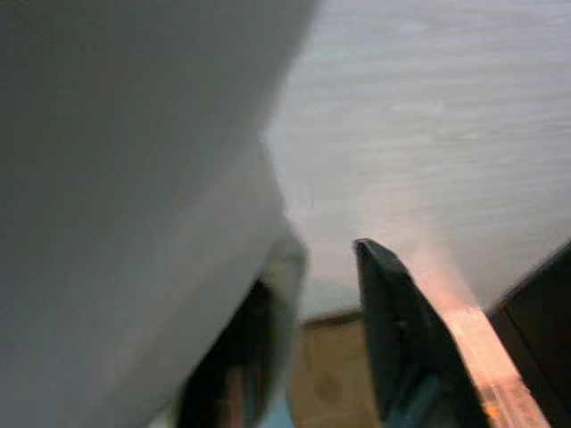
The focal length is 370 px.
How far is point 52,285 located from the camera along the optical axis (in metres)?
0.127

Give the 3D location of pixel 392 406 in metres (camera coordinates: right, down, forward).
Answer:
(0.021, 0.039, 0.073)

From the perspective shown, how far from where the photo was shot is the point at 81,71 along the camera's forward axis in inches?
4.74

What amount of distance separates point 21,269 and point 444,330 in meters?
0.142

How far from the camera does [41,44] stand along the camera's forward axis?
0.112 m

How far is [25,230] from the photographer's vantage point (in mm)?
139

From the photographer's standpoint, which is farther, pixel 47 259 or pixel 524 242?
pixel 524 242

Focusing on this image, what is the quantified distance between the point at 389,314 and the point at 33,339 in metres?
0.110

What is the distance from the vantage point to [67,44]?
11.5cm

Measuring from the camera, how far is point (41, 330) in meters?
0.117

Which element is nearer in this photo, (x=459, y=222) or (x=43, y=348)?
(x=43, y=348)

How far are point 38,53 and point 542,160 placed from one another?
2.980 feet

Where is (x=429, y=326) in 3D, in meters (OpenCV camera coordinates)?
(0.030, 0.024, 0.075)

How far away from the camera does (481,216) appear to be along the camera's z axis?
0.802 metres

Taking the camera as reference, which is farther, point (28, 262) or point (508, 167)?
point (508, 167)

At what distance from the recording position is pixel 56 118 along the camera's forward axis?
0.126 metres

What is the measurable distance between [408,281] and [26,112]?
131 mm

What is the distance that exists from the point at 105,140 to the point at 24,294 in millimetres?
61

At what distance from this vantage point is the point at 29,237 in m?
0.136

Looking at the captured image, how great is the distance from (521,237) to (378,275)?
3.036ft

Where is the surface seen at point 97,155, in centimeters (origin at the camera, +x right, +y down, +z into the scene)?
(-7.1, -2.1, 13.6)
